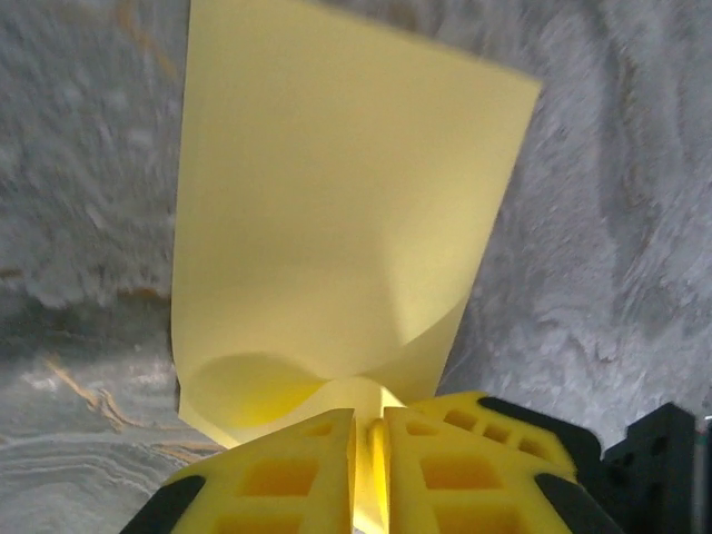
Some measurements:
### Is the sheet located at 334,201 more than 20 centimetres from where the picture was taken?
no

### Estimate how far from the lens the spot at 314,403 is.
approximately 13.2 centimetres

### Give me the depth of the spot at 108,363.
approximately 9.5 centimetres

